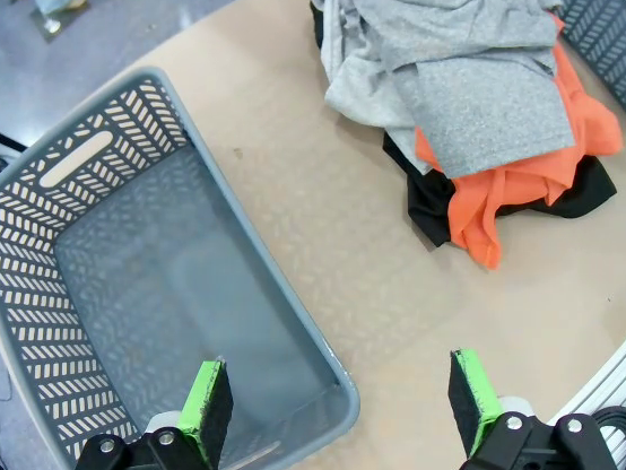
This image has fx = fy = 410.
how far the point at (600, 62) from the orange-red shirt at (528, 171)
about 248mm
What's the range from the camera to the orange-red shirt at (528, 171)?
about 310mm
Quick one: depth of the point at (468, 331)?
about 356mm
